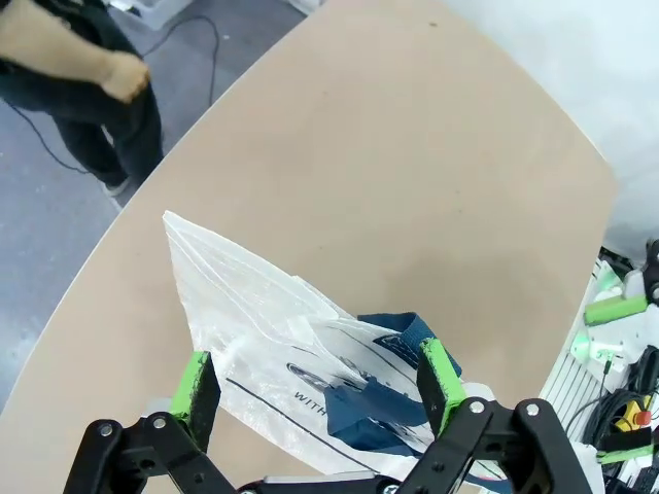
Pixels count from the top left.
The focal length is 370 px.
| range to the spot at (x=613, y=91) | 0.897 m. |
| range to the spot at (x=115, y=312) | 0.362 m. |
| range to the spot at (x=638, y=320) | 0.557 m. |
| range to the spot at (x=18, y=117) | 1.107 m. |
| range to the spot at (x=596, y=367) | 0.678 m. |
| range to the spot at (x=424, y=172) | 0.462 m. |
